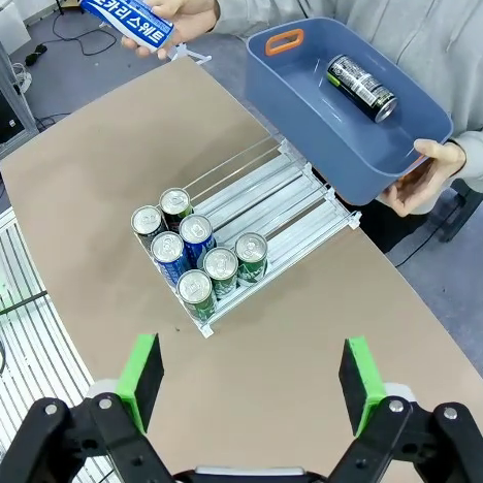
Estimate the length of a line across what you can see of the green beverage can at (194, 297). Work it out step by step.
Physical size ≈ 4.6 cm
Edges: (184, 302), (212, 289)
Size in the image = √((212 − 184)² + (302 − 289)²) = 31 px
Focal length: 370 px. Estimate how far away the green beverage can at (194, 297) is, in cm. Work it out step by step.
Distance from the camera = focal length × physical size / size in the image = 370 × 4.6 / 31 = 54.9 cm
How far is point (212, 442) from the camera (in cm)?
57.8
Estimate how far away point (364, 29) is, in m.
0.53
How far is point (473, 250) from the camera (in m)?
1.69
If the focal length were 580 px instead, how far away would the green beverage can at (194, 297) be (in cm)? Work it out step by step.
Distance from the camera = focal length × physical size / size in the image = 580 × 4.6 / 31 = 86.1 cm
